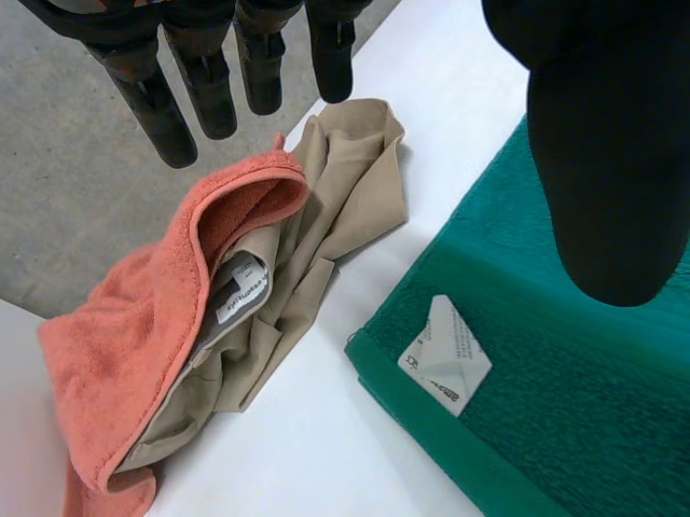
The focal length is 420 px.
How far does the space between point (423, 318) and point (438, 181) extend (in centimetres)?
11.2

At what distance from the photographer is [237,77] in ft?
1.91

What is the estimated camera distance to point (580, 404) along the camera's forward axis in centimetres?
16.9

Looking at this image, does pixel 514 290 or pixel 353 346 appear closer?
pixel 514 290

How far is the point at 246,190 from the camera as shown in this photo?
0.27m

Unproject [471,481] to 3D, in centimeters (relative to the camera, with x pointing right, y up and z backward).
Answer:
(5.3, -9.3, -17.7)

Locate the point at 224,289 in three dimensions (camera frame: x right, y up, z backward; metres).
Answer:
(-0.085, -0.019, -0.295)

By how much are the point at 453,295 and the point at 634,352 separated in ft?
0.30

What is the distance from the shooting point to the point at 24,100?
0.50m

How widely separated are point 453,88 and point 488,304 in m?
0.23

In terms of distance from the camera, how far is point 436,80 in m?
0.40

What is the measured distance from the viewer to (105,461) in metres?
0.27

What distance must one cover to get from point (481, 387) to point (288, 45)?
563 millimetres

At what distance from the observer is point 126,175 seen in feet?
1.88

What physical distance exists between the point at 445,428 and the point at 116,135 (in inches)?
21.76

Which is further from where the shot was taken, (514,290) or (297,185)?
(297,185)

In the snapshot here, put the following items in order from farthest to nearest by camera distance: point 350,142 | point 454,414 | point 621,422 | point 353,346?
point 350,142 → point 353,346 → point 454,414 → point 621,422

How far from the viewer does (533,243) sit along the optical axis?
222 mm

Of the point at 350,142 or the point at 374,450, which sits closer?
the point at 374,450

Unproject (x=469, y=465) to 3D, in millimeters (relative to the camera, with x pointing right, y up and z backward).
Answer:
(53, -88, -180)

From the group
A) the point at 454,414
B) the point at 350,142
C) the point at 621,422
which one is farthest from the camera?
the point at 350,142

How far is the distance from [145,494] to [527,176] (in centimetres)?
34.8

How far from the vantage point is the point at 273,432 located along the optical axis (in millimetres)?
274
